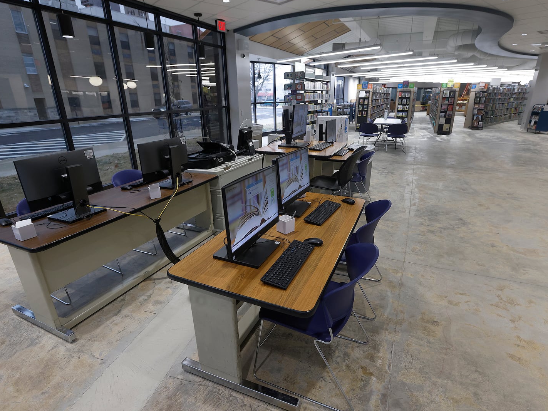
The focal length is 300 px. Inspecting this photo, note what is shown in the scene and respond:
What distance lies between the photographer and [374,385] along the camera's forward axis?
6.25ft

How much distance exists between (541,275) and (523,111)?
22.4 meters

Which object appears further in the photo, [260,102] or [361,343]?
[260,102]

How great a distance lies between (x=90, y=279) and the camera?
308 cm

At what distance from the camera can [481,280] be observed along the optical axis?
2957 millimetres

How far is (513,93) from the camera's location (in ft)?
59.2

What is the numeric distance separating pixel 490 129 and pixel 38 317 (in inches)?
711

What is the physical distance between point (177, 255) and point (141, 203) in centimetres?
82

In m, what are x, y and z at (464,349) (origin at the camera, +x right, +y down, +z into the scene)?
(1.39, 1.05, 2.16)

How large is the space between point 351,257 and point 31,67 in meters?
5.86

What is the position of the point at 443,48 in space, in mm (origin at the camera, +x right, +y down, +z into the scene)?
(7170, -6631, 12552)

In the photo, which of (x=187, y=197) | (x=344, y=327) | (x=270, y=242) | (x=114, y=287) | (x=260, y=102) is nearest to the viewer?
(x=270, y=242)

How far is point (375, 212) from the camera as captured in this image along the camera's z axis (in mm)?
2608

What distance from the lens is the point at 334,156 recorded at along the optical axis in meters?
4.69

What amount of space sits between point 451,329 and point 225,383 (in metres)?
1.78

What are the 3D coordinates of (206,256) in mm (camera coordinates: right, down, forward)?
(-440, 330, 1921)

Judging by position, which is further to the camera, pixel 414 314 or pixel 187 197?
pixel 187 197

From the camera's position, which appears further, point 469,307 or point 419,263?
point 419,263

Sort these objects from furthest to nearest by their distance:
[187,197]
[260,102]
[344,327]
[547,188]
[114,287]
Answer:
[260,102], [547,188], [187,197], [114,287], [344,327]

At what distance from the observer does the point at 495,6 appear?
239 inches

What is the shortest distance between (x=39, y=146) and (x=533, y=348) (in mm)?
7894

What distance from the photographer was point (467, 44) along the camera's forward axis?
11864 millimetres

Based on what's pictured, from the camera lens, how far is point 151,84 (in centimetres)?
675
